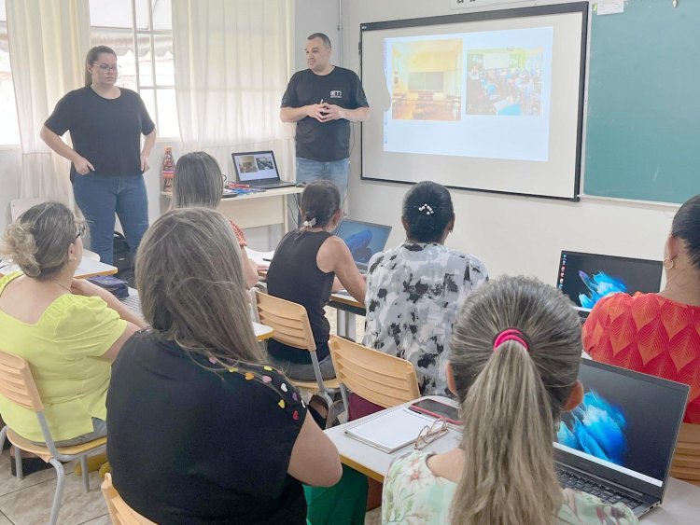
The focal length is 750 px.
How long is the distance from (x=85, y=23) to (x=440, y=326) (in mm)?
3807

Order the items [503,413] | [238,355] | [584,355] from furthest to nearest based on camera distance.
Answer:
[584,355] > [238,355] > [503,413]

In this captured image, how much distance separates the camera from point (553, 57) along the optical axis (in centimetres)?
501

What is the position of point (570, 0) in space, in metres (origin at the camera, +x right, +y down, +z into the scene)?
(1.43, -1.70, 4.84)

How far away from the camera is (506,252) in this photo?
559cm

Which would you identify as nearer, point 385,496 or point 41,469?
point 385,496

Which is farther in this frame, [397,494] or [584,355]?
[584,355]

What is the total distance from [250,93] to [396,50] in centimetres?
124

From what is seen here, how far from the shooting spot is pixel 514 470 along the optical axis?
1.01 meters

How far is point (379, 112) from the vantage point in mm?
6336

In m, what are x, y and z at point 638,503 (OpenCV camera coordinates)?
(0.56, 0.47, 1.45)

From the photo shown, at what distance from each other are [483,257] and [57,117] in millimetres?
3161

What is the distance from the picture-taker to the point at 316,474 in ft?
4.76

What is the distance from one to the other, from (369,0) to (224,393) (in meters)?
5.48

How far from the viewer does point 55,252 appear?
7.54 feet

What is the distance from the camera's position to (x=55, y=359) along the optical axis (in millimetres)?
2279

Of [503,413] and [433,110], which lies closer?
[503,413]

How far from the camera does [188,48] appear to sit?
18.4 feet

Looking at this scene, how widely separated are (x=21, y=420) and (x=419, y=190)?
1.51 metres

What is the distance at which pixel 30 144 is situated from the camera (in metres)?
4.91

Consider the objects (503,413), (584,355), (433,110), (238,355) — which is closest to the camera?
(503,413)

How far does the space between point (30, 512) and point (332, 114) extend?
3.75 meters

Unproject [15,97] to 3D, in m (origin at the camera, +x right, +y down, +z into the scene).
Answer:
(-2.15, -1.06, 4.81)
